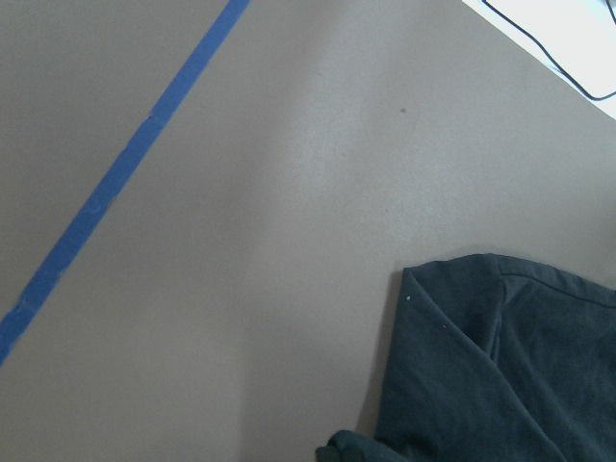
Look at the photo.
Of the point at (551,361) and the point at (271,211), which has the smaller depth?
the point at (271,211)
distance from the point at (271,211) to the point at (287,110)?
62 mm
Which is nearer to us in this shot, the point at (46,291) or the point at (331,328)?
the point at (46,291)
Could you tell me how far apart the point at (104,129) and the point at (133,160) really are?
20 mm
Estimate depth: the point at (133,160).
223 mm
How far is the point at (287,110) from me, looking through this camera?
260 mm
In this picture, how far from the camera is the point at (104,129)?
221 mm
